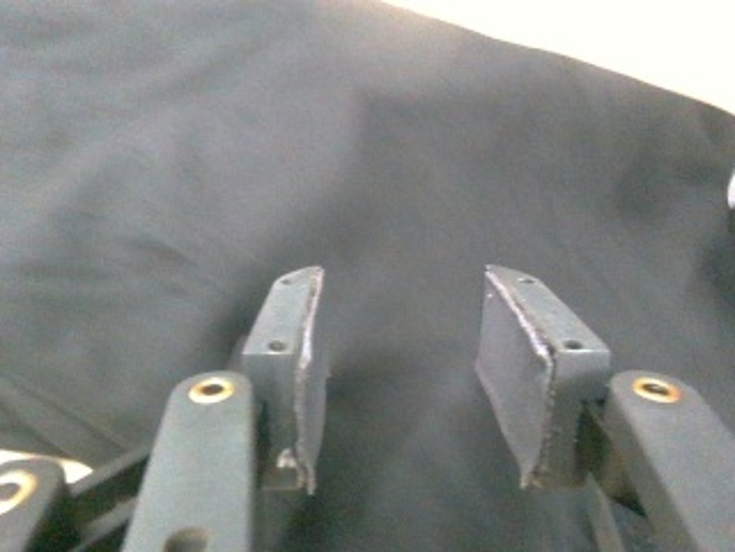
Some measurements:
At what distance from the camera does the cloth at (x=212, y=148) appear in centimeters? 21.9 centimeters.
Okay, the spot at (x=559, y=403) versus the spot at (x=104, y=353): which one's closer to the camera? The spot at (x=559, y=403).
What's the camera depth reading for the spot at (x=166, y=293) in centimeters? 18.2 centimeters.
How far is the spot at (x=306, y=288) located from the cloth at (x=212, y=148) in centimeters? 14.8 centimeters.
